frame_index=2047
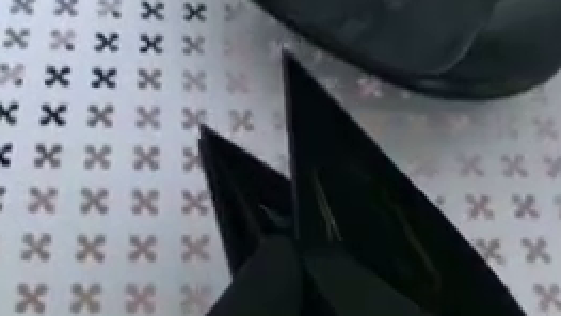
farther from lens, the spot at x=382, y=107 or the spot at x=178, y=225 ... spot at x=382, y=107
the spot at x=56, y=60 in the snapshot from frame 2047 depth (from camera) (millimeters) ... 167
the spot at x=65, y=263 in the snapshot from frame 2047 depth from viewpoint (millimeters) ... 142
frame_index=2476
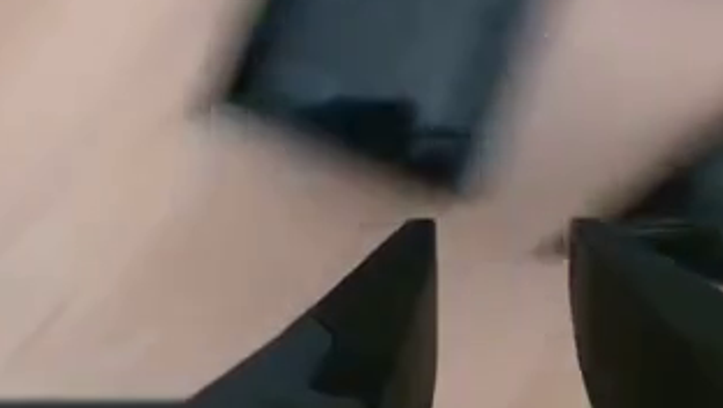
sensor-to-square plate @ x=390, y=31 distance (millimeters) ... 175
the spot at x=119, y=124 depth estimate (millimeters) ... 182
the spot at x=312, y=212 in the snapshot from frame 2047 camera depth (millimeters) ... 120
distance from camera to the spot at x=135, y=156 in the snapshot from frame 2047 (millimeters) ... 158
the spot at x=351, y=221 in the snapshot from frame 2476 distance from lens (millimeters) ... 185
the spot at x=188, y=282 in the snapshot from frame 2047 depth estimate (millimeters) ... 145
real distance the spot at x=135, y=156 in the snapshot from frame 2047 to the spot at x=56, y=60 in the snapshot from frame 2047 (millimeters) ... 34
